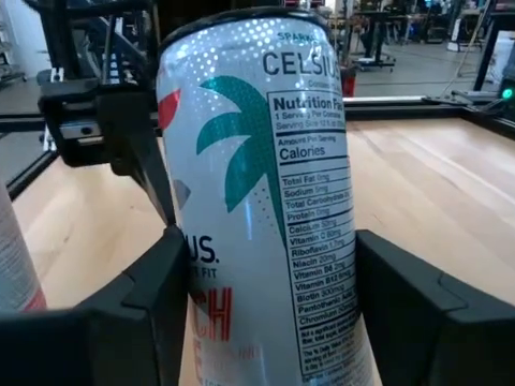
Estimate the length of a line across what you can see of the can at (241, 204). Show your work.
Actual span ≈ 4.8 cm
Endpoints: (175, 212), (351, 192)
Apparent span = √((351 - 175)² + (212 - 192)²) = 177 px
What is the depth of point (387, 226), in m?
0.336
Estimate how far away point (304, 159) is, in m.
0.085
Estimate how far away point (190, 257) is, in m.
0.094
